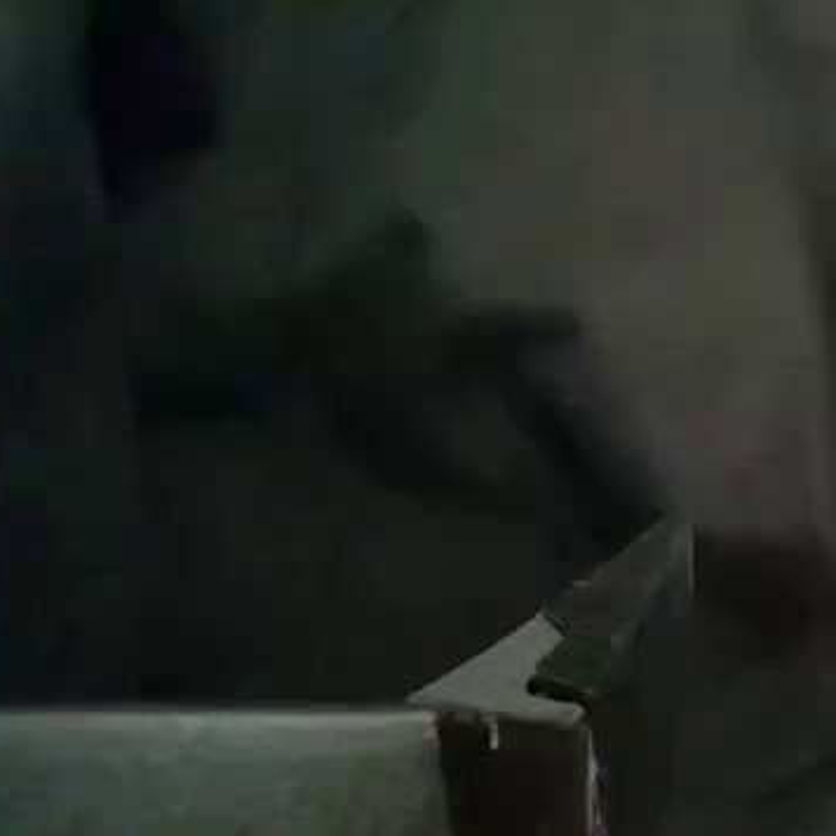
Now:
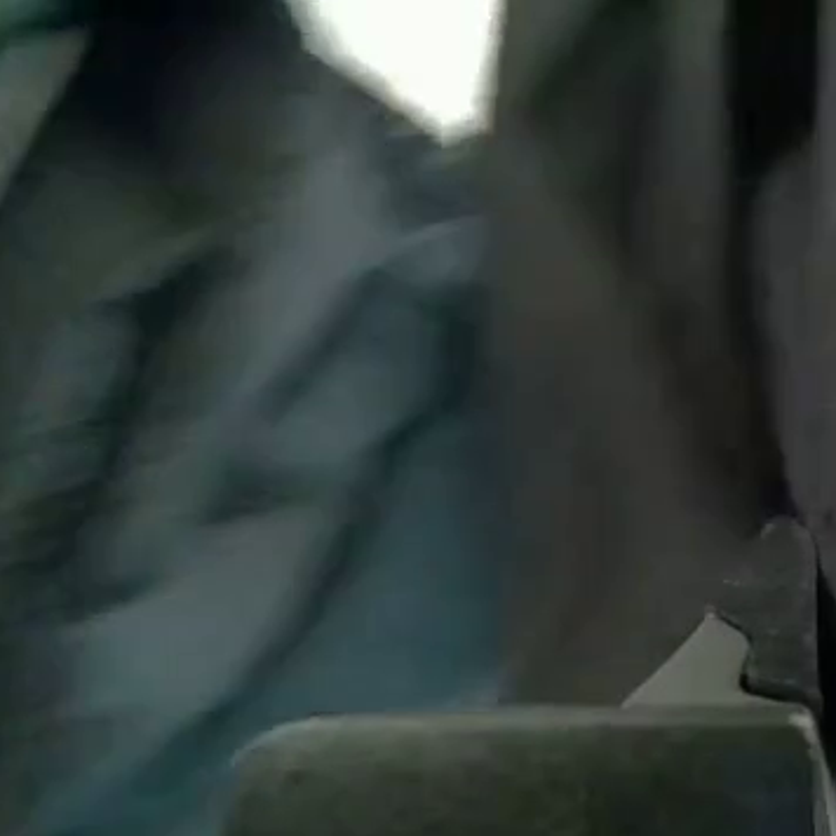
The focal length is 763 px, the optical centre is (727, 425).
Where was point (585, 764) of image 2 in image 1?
on the gripper
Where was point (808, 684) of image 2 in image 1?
on the gripper
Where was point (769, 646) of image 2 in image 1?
on the gripper
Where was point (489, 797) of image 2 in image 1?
on the gripper
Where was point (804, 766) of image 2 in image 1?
on the gripper
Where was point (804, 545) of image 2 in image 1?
on the gripper
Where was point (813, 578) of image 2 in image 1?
on the gripper
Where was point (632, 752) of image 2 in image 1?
on the gripper
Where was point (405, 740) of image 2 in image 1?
on the gripper
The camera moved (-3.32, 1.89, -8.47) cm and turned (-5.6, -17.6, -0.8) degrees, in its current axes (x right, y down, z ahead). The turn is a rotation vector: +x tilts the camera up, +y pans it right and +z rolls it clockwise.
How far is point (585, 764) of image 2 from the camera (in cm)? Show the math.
Same point in image 1: it moves with the camera, so can't triangulate
Estimated depth ≈ 3.4 cm
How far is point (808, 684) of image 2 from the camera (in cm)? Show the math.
Same point in image 1: it moves with the camera, so can't triangulate
Estimated depth ≈ 6.3 cm
